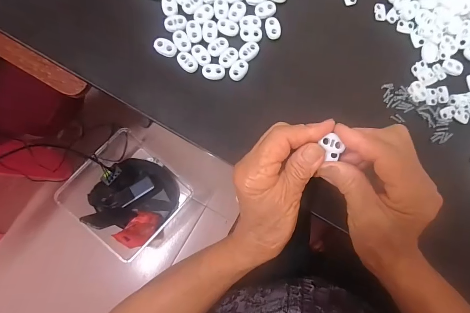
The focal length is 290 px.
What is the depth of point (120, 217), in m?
0.87
